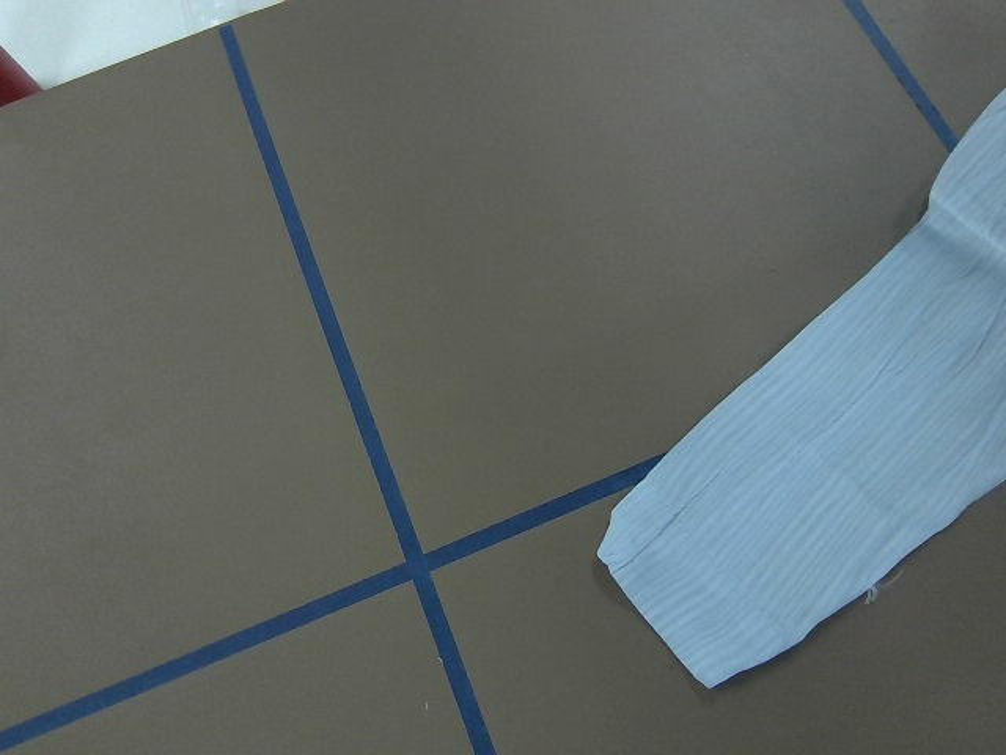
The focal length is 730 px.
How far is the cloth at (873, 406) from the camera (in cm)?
38.2
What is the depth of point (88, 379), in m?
0.438
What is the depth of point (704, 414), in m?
0.413
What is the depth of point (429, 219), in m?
0.457
